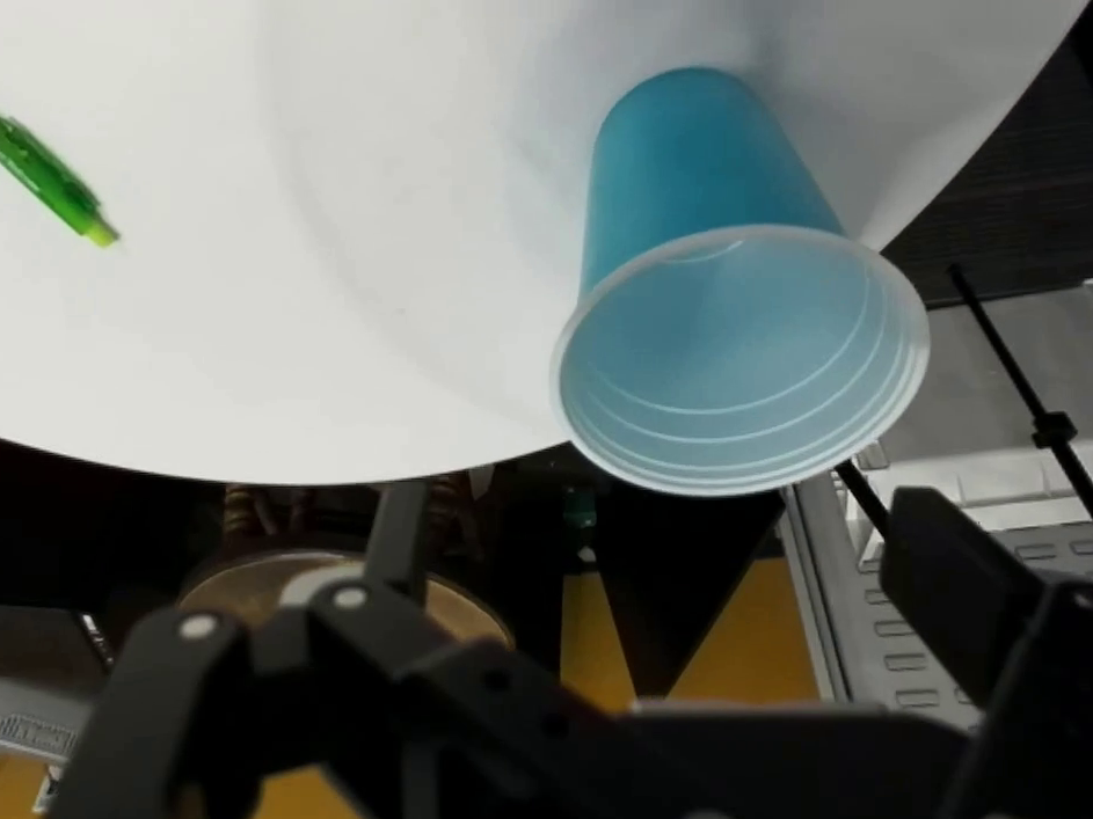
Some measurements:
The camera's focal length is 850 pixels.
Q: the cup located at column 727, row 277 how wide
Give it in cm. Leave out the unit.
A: 8.1
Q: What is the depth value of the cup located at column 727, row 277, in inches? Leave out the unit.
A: 11.0
